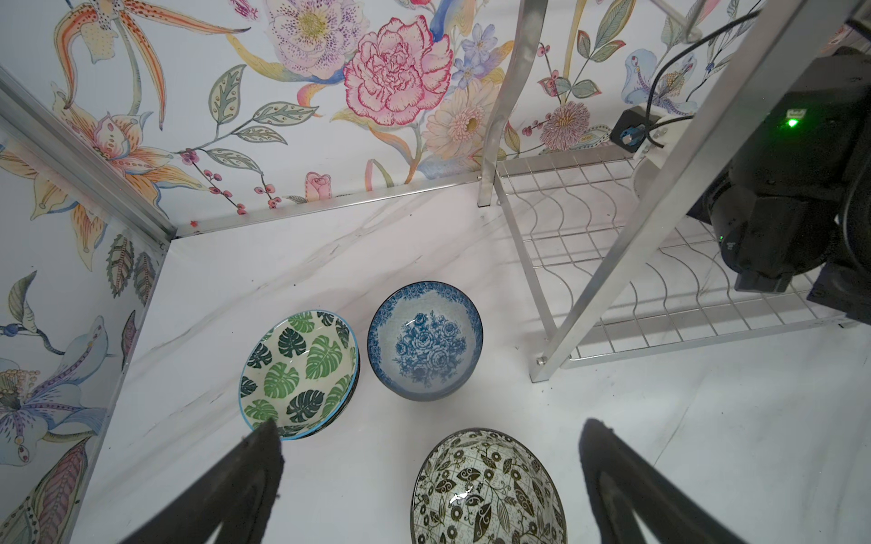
how much to nudge the hand left or right for the green-leaf bowl at (300,372)
[centimetres]

14.7 to the left

Across and up/down, how far is the black-and-white floral bowl at (488,490) from where the TCP is pointing? [centimetres]

5.2 to the right, 20.8 down

how far is the blue-and-white bowl at (425,338) away from the gripper tips
[centimetres] Leave out the unit.

25.8

how far ahead of the gripper tips is the green-leaf bowl at (300,372) along its axis
[centimetres] Leave out the unit.

19.4

